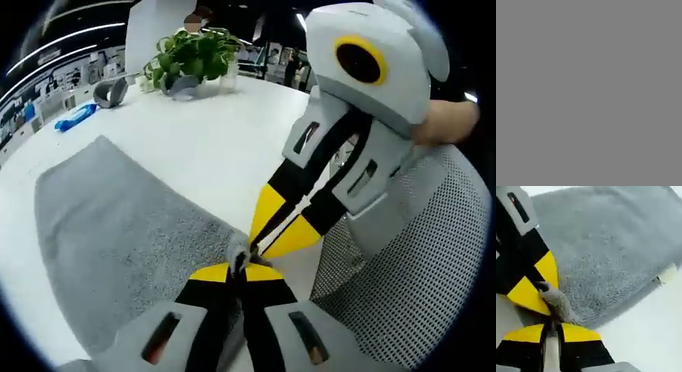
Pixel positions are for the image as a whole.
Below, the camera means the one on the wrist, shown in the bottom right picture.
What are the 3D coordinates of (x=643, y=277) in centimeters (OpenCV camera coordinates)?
(6.0, 0.0, 17.2)

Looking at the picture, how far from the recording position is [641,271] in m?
0.174

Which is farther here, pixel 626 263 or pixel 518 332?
pixel 626 263

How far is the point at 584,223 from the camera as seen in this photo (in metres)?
0.195

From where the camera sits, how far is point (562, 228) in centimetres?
18.6

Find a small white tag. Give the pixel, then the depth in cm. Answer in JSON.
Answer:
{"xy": [669, 275], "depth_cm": 19.8}

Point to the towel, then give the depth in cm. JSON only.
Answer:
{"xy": [616, 240], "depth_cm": 18.9}

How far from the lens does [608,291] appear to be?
15.7cm

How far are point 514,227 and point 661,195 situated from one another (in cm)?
27.5

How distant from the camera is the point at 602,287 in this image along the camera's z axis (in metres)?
0.158

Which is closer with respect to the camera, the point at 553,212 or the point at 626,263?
the point at 626,263

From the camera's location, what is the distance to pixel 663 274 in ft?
0.647

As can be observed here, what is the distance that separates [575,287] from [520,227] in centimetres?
7.5

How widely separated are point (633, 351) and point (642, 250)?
0.373 feet

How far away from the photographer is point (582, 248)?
6.92 inches

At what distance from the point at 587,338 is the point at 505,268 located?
0.230ft

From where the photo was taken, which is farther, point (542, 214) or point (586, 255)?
point (542, 214)

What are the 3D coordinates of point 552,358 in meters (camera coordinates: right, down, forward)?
(-0.029, 0.073, 0.134)

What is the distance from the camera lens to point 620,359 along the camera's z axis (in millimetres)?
144
